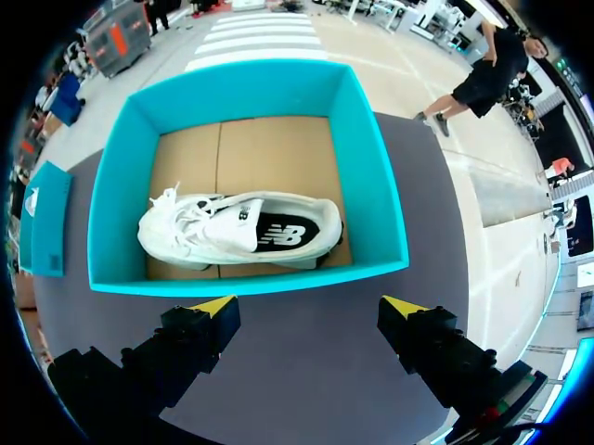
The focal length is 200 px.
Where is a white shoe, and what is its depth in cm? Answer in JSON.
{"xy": [241, 230], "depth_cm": 18.4}
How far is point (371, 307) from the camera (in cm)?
30.0
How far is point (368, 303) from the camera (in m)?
0.300
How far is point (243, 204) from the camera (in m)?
0.195
